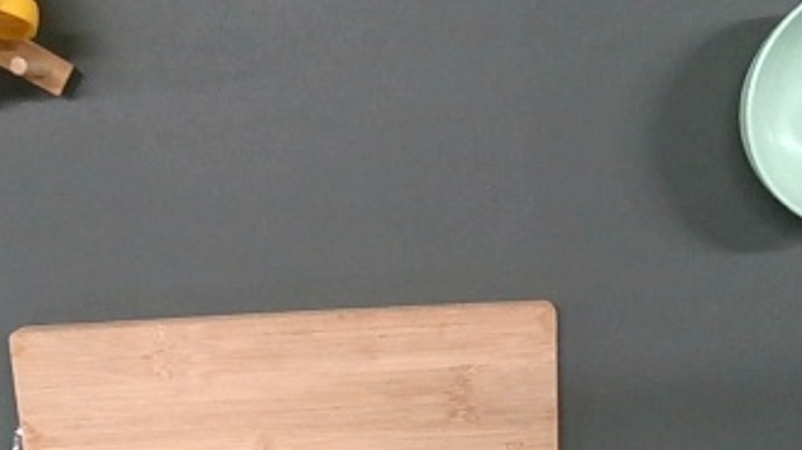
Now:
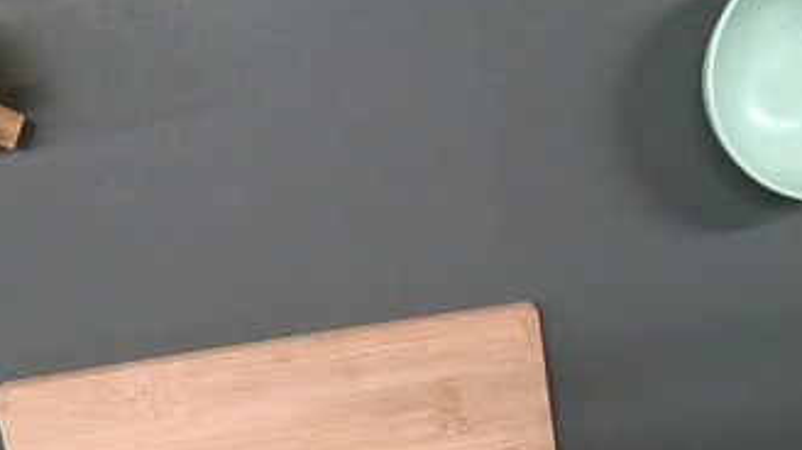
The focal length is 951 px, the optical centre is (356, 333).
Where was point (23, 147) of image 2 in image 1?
[68, 95]
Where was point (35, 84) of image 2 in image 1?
[86, 34]
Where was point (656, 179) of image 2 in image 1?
[683, 194]
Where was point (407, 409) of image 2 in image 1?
[418, 393]
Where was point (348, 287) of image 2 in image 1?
[373, 268]
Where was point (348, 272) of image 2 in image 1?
[375, 253]
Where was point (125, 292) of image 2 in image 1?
[153, 249]
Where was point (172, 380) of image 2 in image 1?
[190, 341]
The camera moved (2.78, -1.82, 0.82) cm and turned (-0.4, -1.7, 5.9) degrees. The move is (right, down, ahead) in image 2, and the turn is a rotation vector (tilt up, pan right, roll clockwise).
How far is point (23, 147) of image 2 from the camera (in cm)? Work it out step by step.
In image 1: (68, 95)
Lens distortion: small
With the camera's turn undone = (68, 95) rotated by (0.4, 1.7, -5.9) degrees = (75, 119)
Disparity in x = 75 - 23 = 52 px
Pixels from centre = 75 - 356 = -281 px
Depth = (focal length * move right - pixels from centre * move ahead) / disparity = (951 * 2.78 - (-281) * 0.82) / 52 = (2643.78 - (-230.42)) / 52 = 2874.2 / 52 = 55.3 cm
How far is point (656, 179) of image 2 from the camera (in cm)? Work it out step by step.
In image 1: (683, 194)
Lens distortion: small
With the camera's turn undone = (683, 194) rotated by (0.4, 1.7, -5.9) degrees = (699, 151)
Disparity in x = 699 - 656 = 43 px
Pixels from centre = 699 - 356 = 343 px
Depth = (focal length * move right - pixels from centre * move ahead) / disparity = (951 * 2.78 - 343 * 0.82) / 43 = (2643.78 - 281.26) / 43 = 2362.52 / 43 = 54.9 cm
